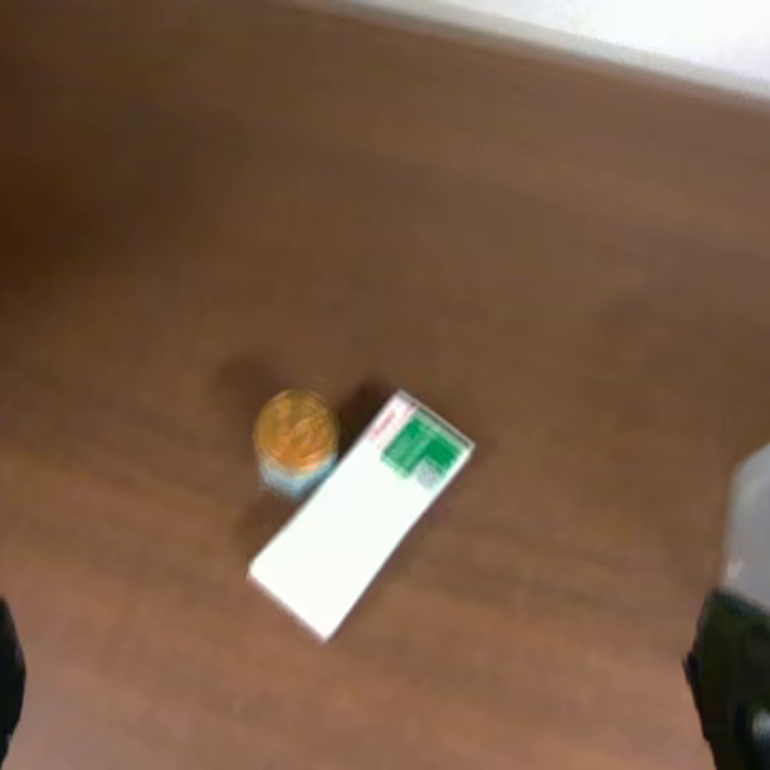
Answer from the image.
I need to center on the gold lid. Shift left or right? left
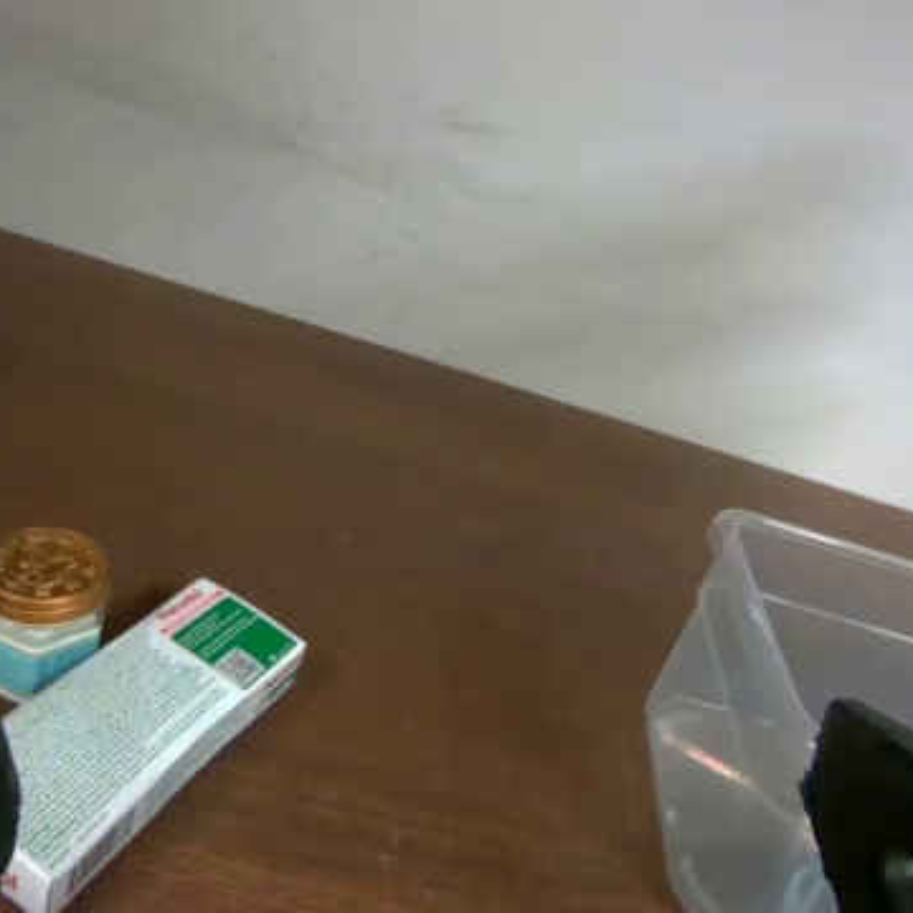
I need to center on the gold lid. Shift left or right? left
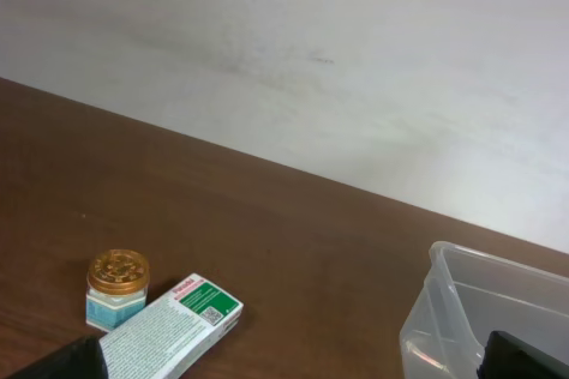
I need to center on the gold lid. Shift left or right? left
